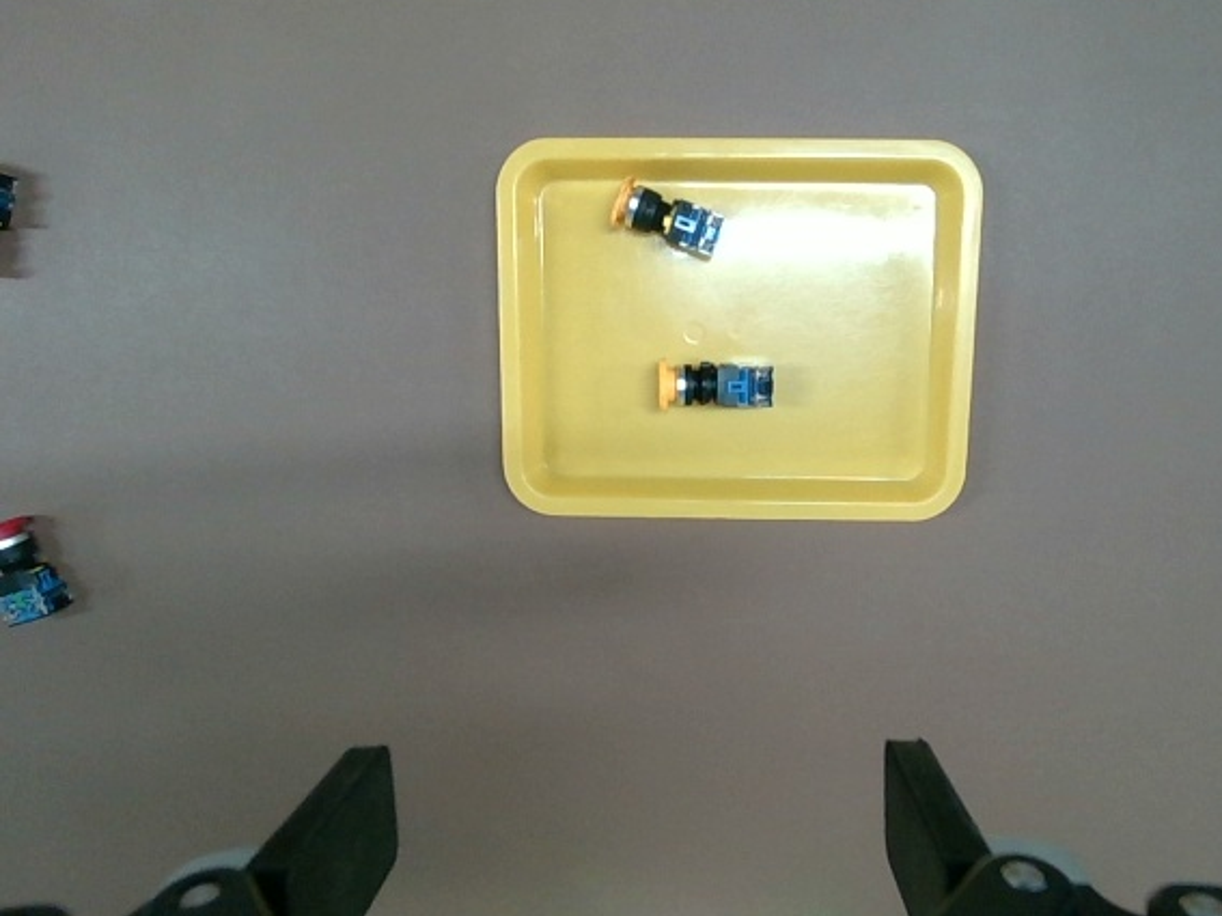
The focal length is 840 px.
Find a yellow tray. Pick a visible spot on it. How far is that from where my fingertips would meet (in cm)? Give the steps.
Where the fingertips would meet: at (639, 757), depth ~ 16.4 cm
Yellow tray: at (841, 276), depth ~ 60.2 cm
Forward = object depth - fingertip depth = 60.2 - 16.4 = 43.8 cm
Right of the fingertips ~ 11.7 cm
Down from the fingertips ~ -18.7 cm
Total distance = sqrt(forward**2 + right**2 + down**2) = sqrt(43.8**2 + 11.7**2 + (-18.7)**2) = 49.0 cm
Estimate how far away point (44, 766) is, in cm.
68.7
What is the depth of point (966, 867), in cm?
11.3
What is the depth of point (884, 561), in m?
0.633
